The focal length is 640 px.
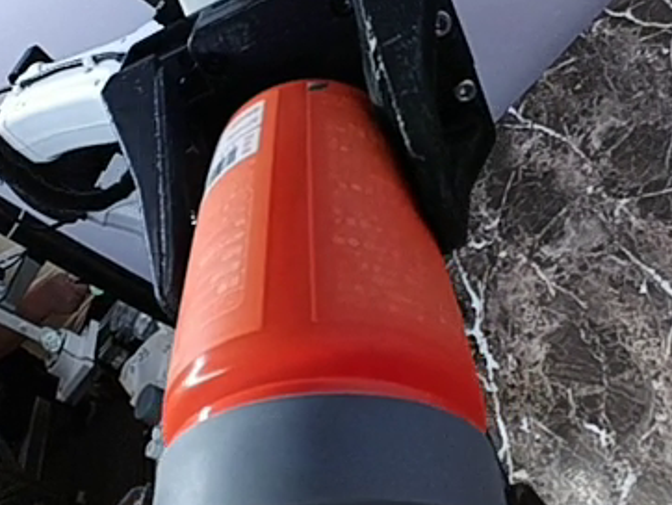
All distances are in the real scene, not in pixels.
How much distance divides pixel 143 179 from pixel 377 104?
0.188ft

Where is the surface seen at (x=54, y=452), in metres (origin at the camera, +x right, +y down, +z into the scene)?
(-1.755, 1.285, 3.621)

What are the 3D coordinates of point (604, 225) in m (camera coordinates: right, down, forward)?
(0.231, -0.020, 0.516)

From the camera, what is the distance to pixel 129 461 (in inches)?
113.60

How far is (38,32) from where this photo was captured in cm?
60.2

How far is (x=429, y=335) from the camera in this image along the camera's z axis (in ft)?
0.297

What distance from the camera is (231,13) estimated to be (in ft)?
0.530

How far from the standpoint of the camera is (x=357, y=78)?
17.2 centimetres

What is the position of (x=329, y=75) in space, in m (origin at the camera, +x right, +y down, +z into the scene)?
(-0.002, -0.049, 0.171)

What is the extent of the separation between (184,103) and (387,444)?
12.0 cm

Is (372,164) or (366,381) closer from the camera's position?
(366,381)

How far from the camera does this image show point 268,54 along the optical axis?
0.168m

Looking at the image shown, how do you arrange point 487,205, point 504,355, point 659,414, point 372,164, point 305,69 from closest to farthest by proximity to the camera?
point 372,164, point 305,69, point 659,414, point 504,355, point 487,205

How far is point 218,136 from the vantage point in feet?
0.578

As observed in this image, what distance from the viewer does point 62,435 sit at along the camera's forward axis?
3657mm

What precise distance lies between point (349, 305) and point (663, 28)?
0.610 metres

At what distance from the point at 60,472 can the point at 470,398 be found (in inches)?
157.94

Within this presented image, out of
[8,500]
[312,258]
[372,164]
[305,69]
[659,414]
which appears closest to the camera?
[312,258]

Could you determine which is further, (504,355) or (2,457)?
(2,457)

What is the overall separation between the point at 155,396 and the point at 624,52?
692mm

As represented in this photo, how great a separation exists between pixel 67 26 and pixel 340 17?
55.6 centimetres

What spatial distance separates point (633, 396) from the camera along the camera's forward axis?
420 mm

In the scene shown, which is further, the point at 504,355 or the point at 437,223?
the point at 504,355
